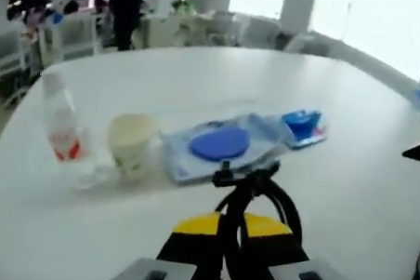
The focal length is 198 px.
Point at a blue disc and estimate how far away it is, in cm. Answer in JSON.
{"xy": [220, 144], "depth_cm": 34.0}
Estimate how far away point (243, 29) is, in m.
2.245
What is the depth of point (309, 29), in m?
2.437
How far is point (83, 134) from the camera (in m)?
0.196
